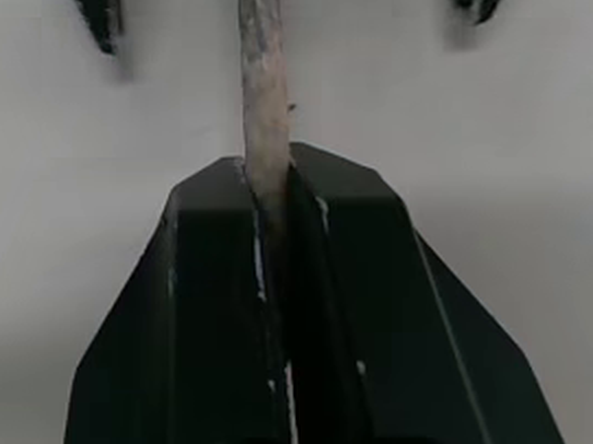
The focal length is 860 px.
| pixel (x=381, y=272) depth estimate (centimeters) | 7 |
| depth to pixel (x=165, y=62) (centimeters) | 11 |
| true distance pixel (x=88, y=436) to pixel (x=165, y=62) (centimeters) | 6 |
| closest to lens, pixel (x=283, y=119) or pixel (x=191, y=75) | pixel (x=283, y=119) |
